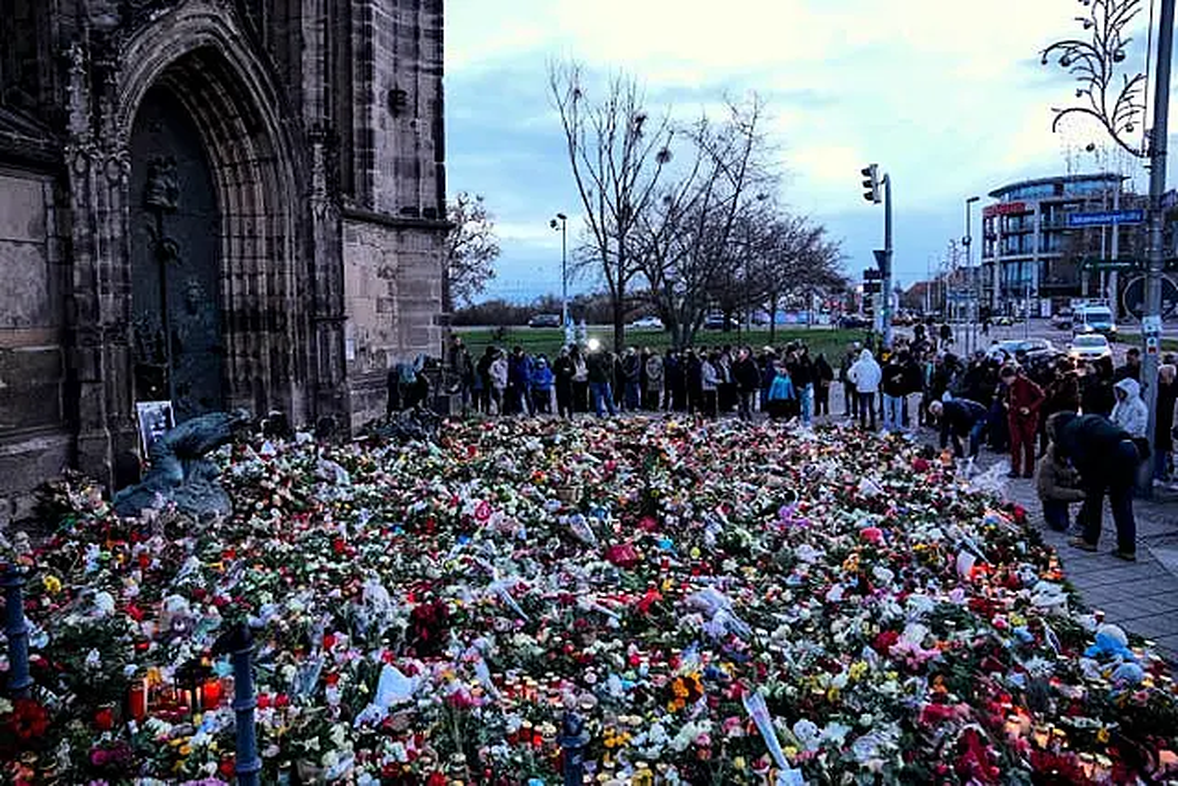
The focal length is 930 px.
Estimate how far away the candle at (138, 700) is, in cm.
457.4
